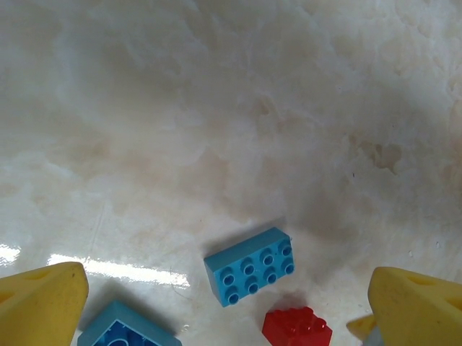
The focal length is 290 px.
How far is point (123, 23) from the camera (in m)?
0.156
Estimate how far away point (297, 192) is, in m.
0.231
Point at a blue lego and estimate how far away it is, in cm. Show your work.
Pixel: (253, 264)
Edge pixels: (241, 242), (261, 287)
Span in pixels = sqrt((261 - 241)^2 + (287 - 242)^2) = 49 px
True span ≈ 3.5 cm
Depth = focal length * true span / span in pixels = 290 * 3.5 / 49 = 20.7 cm
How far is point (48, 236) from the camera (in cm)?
16.1
